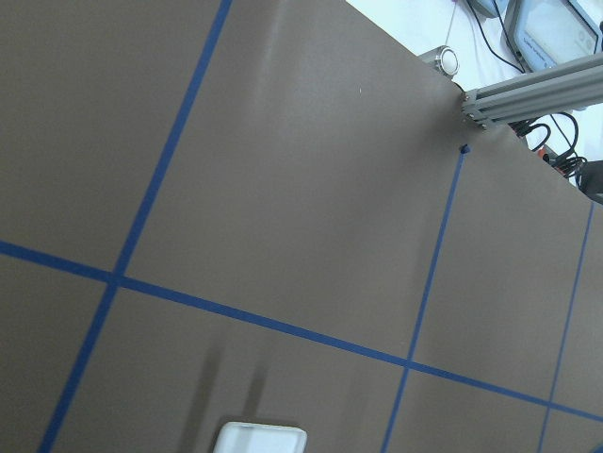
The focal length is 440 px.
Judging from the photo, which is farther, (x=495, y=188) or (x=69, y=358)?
(x=495, y=188)

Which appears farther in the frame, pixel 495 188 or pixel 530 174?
pixel 530 174

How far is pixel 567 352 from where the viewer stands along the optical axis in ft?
2.744

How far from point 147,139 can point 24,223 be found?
5.05 inches

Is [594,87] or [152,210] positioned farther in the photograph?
[594,87]

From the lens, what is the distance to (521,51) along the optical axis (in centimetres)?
87.9

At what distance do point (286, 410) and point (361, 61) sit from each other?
0.433 metres

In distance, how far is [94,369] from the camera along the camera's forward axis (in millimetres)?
394

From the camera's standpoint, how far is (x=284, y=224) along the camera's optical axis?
0.498 meters

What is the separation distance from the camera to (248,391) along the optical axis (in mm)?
477

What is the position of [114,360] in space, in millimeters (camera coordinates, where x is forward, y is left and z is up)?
(403, 173, -121)

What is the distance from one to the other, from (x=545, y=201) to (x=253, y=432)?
2.100 feet

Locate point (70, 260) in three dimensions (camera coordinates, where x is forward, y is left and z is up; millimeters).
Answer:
(383, 203, -27)

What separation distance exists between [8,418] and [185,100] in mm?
320

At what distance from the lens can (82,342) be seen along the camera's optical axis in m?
0.389

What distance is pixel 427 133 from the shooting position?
621 mm

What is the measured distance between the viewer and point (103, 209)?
0.397m

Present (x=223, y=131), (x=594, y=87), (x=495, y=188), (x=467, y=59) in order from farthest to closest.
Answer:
(x=467, y=59) → (x=495, y=188) → (x=594, y=87) → (x=223, y=131)

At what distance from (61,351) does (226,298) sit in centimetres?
15.7

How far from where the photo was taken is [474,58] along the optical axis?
2.754 feet

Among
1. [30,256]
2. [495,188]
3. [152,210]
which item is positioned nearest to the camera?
[30,256]

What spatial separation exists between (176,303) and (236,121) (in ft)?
0.650

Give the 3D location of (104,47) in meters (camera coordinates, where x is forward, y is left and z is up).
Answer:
(0.396, 0.179, 0.164)
